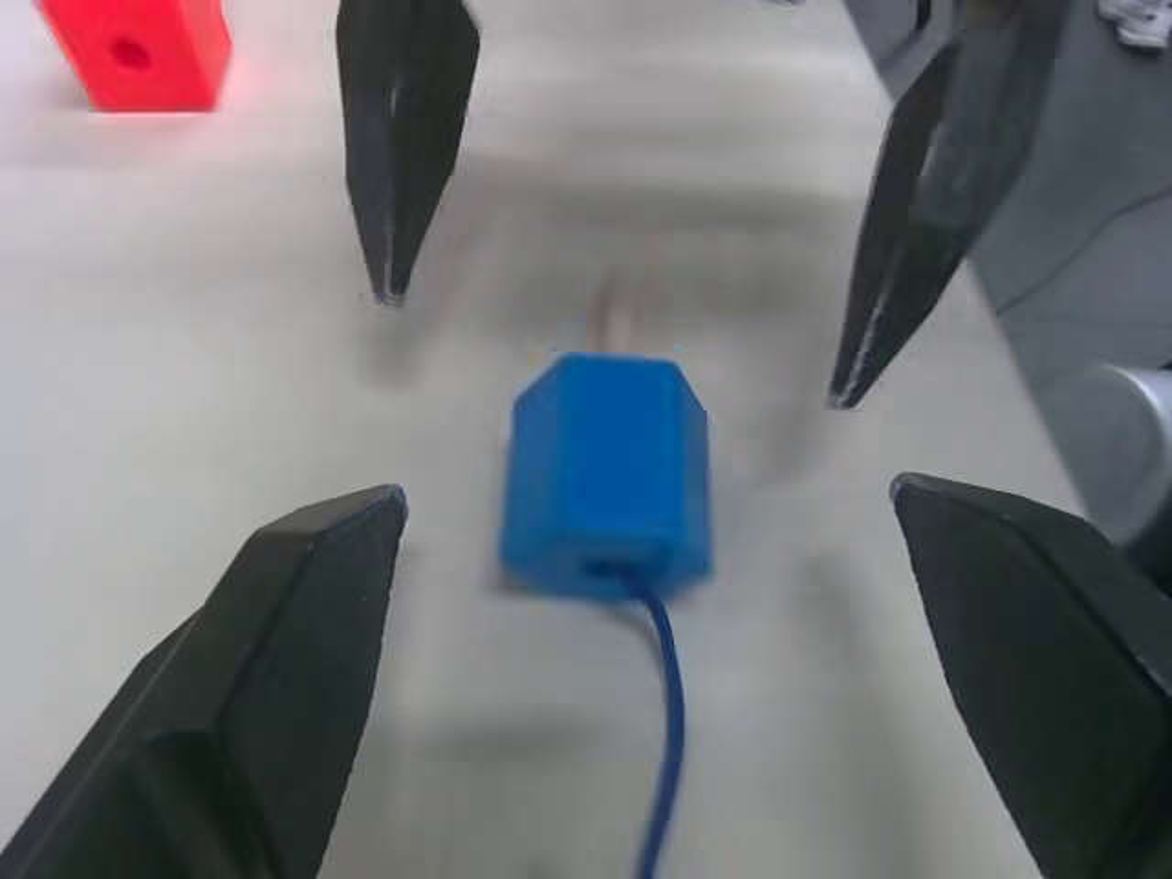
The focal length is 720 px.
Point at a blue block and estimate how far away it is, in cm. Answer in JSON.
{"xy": [608, 456], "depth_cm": 10.4}
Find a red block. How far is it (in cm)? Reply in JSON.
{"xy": [143, 55], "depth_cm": 17.3}
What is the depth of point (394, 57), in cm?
10.9
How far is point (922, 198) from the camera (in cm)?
10.0
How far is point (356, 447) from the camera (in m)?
0.130
